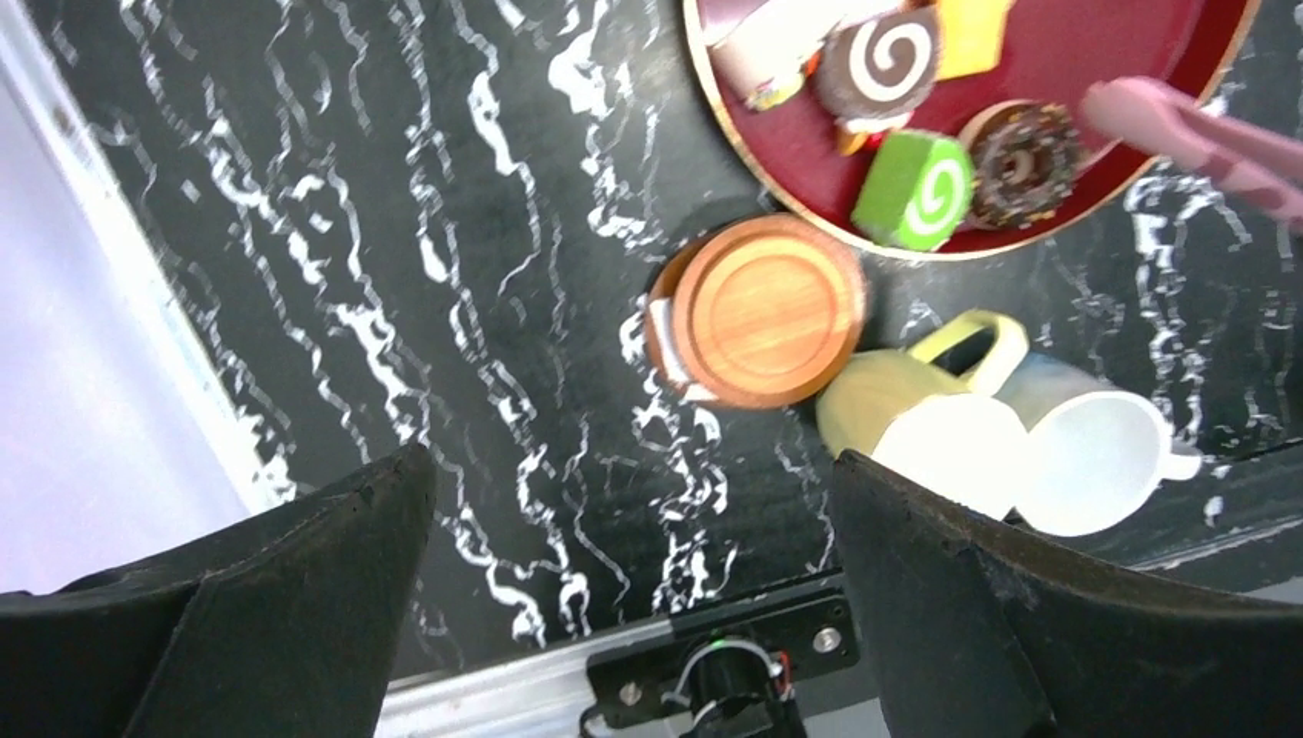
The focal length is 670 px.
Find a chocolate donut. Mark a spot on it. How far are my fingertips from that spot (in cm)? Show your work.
Where the fingertips would meet: pixel (628, 454), depth ≈ 14.9 cm
Chocolate donut: pixel (1019, 139), depth ≈ 34.8 cm
Forward = object depth - fingertip depth = 34.8 - 14.9 = 19.9 cm
Right of the fingertips ≈ 20.4 cm
Down from the fingertips ≈ -14.3 cm
Distance = √(forward² + right² + down²) = √(19.9² + 20.4² + (-14.3)²) = 31.9 cm
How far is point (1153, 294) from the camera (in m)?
0.42
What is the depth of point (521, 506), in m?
0.44
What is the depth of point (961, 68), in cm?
35.3
